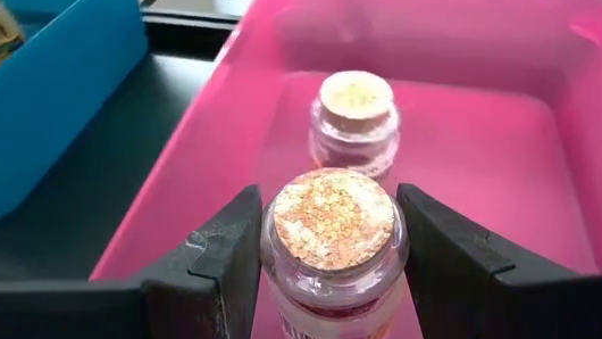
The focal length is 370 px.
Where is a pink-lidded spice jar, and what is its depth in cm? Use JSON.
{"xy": [334, 241], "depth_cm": 8.2}
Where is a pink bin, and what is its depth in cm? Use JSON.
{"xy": [521, 68], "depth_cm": 21.7}
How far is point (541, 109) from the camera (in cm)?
22.2
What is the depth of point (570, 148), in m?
0.20
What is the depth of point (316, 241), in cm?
8.2
